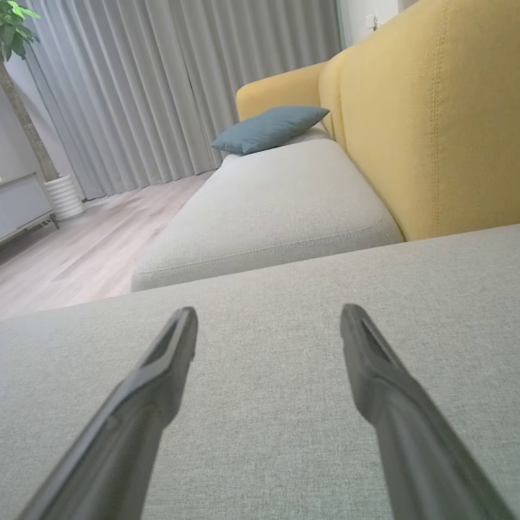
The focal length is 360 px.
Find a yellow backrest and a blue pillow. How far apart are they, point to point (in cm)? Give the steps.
Yellow backrest: at (486, 113), depth ≈ 47.7 cm
Blue pillow: at (261, 132), depth ≈ 165.0 cm
Difference in the image plane ≈ 58.1 cm
Depth difference = 165.0 - 47.7 = 117.3 cm
Straight-line distance = √(difference in the image plane² + depth difference²) = √(58.1² + 117.3²) = 130.9 cm
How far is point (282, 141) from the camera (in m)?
1.668
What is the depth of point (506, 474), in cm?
19.1
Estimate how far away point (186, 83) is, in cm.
344.4
